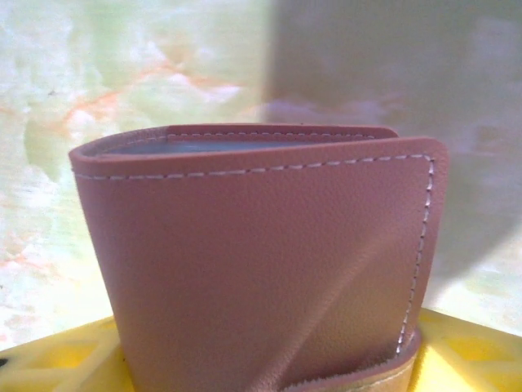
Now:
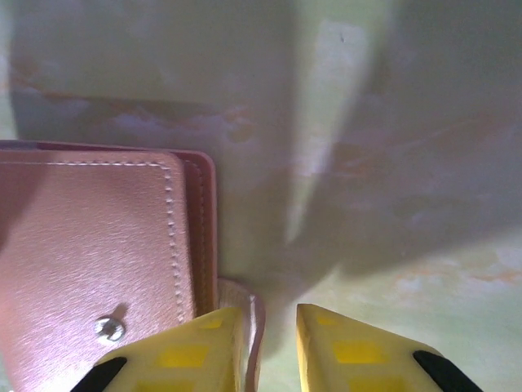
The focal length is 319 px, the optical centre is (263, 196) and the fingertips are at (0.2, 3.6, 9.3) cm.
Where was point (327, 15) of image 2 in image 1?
[484, 12]
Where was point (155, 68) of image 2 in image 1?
[316, 55]
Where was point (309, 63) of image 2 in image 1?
[462, 54]
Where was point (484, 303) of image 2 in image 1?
out of view
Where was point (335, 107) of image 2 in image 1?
[482, 93]
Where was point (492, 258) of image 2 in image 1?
out of view
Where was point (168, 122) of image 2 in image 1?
[322, 107]
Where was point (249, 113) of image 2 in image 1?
[403, 99]
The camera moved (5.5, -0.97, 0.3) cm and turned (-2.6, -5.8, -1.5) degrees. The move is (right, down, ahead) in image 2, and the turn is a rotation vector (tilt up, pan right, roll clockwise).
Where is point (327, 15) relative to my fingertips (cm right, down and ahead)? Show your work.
Same point in image 1: (484, 12)
Lens distortion: small
With the camera's turn undone = (484, 12) rotated by (2.6, 5.8, 1.5) degrees = (549, -17)
Parallax in x = 549 - 327 = 222 px
Pixels from centre = 549 - 263 = 286 px
Depth = (focal length * move right - pixels from centre * move ahead) / parallax = (319 * 5.5 - 286 * 0.3) / 222 = (1754.5 - 85.8) / 222 = 1668.7 / 222 = 7.5 cm
Right of the camera = (x - centre x) * depth / focal length = (327 - 263) * 7.5 / 319 = 1.5 cm
Down from the camera = (y - centre y) * depth / focal length = (15 - 196) * 7.5 / 319 = -4.3 cm
Offset = (right, down, depth) - fingertips = (1.5, -4.3, 7.5) - (0.2, 3.6, 9.3) = (1.3, -7.9, -1.8) cm
Is that point where the fingertips would close? no
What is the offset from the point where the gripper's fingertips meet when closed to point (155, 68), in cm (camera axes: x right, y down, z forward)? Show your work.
Same point in image 1: (316, 55)
Lens distortion: small
With the camera's turn undone = (316, 55) rotated by (2.6, 5.8, 1.5) degrees = (355, 36)
Parallax in x = 355 - 155 = 200 px
Pixels from centre = 355 - 263 = 92 px
Depth = (focal length * move right - pixels from centre * move ahead) / parallax = (319 * 5.5 - 92 * 0.3) / 200 = (1754.5 - 27.6) / 200 = 1726.9 / 200 = 8.6 cm
Right of the camera = (x - centre x) * depth / focal length = (155 - 263) * 8.6 / 319 = -2.9 cm
Down from the camera = (y - centre y) * depth / focal length = (68 - 196) * 8.6 / 319 = -3.5 cm
Offset = (right, down, depth) - fingertips = (-2.9, -3.5, 8.6) - (0.2, 3.6, 9.3) = (-3.1, -7.1, -0.7) cm
Is that point where the fingertips would close? no
